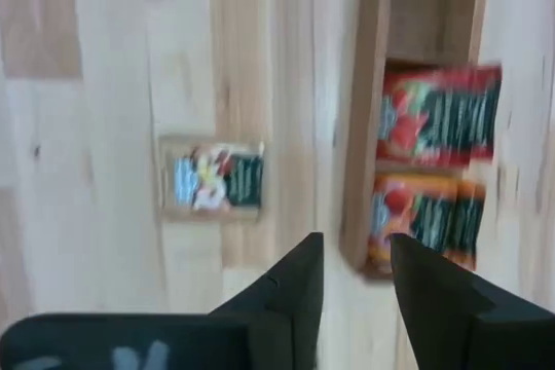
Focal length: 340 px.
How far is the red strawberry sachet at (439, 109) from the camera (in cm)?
23.8
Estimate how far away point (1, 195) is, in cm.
23.2
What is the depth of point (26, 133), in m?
0.229
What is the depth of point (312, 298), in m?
0.079
